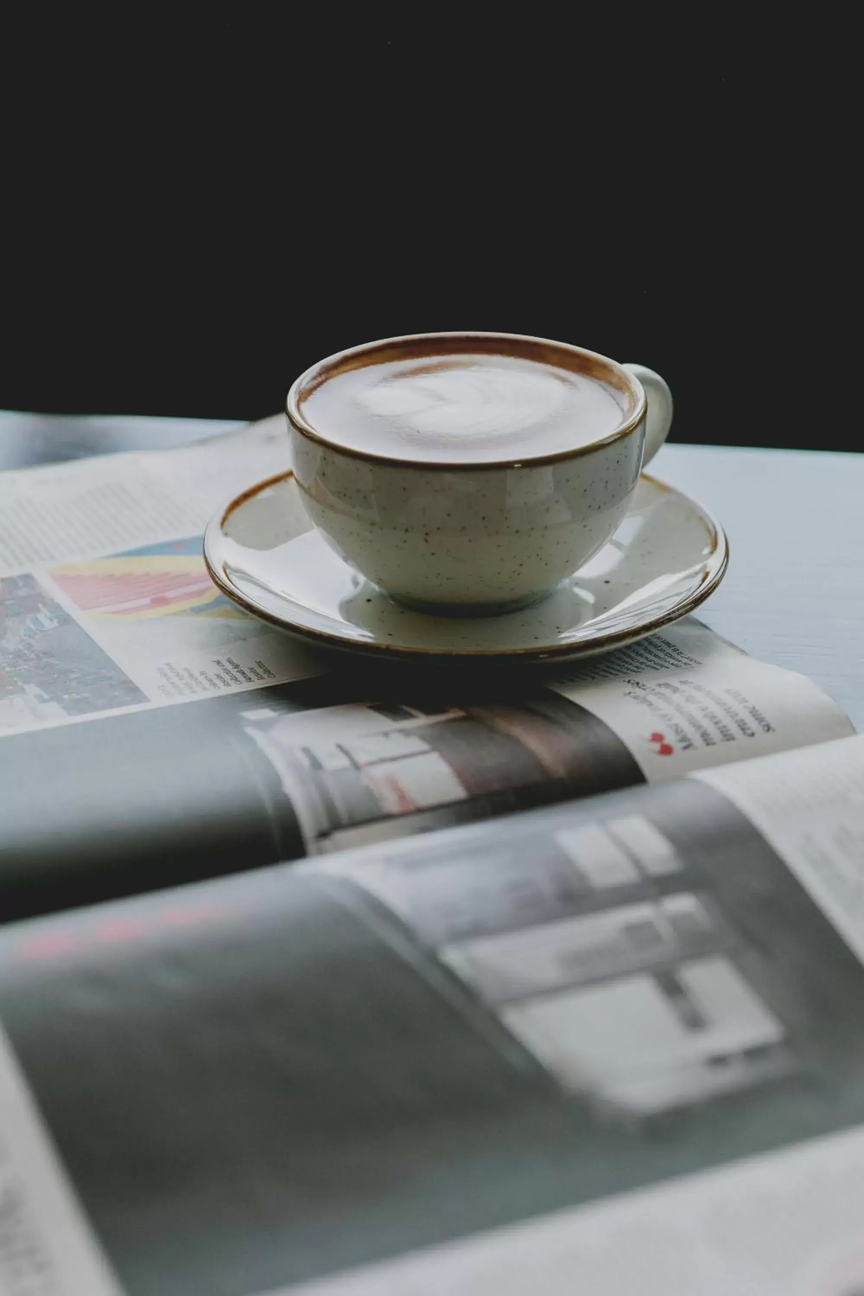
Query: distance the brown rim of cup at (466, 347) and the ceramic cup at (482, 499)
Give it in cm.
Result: 9.1 centimetres
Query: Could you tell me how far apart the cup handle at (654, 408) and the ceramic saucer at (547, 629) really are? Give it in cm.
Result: 9.3 centimetres
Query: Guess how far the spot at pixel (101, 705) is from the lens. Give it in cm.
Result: 62.8 centimetres
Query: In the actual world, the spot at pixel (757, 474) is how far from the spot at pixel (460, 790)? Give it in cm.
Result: 25.8 centimetres
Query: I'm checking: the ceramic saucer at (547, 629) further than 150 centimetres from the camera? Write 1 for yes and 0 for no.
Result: 0
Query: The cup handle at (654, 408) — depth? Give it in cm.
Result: 69.8 centimetres
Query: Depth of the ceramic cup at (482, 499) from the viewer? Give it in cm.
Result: 61.8 centimetres
